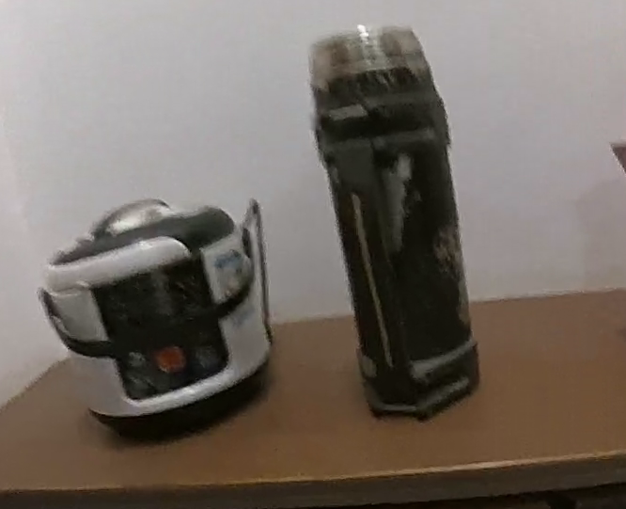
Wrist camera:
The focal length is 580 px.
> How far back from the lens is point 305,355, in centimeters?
68.6 centimeters from the camera.
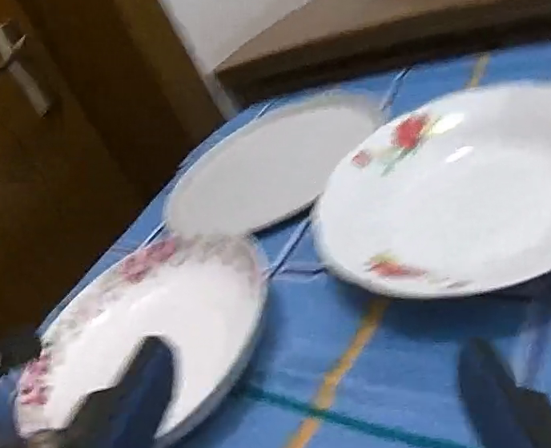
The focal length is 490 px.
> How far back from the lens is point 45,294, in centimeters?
66.6 centimeters from the camera.
